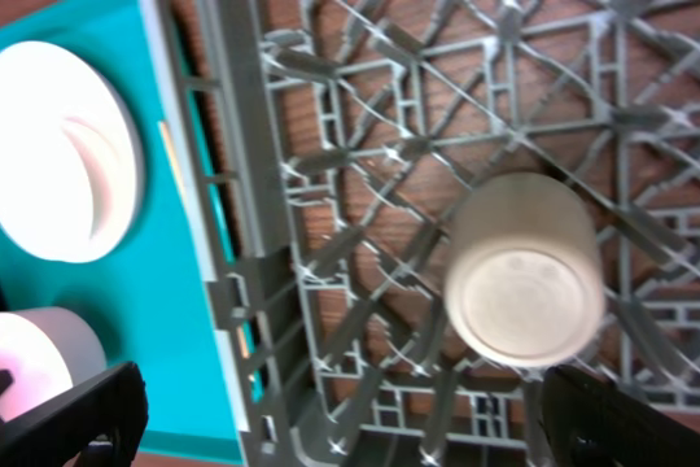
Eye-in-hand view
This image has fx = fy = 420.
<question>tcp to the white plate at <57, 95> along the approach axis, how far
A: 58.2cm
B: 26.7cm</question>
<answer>B</answer>
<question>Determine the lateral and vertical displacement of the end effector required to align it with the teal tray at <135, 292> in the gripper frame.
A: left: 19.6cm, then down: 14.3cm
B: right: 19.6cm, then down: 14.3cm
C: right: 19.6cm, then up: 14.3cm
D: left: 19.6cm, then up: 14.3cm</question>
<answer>A</answer>
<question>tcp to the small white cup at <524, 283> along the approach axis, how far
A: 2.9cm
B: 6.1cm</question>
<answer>B</answer>
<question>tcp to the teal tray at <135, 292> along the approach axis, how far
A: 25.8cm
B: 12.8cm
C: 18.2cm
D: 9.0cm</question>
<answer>A</answer>
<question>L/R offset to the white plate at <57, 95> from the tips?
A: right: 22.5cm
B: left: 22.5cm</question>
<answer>B</answer>
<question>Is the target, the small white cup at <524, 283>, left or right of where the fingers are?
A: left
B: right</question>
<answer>B</answer>
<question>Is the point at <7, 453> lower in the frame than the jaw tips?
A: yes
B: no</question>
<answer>A</answer>
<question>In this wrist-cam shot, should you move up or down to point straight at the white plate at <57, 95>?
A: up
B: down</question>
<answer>A</answer>
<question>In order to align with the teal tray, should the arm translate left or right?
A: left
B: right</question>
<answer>A</answer>
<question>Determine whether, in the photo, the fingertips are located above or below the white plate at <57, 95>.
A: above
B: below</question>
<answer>B</answer>
